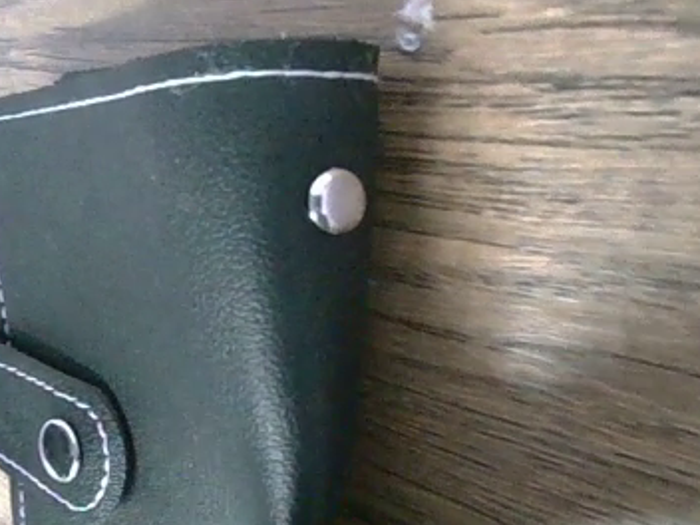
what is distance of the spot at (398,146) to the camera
Around 9.2 cm
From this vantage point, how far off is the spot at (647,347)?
Around 7.7 cm
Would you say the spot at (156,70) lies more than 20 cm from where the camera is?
No
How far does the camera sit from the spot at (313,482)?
Around 8.1 cm
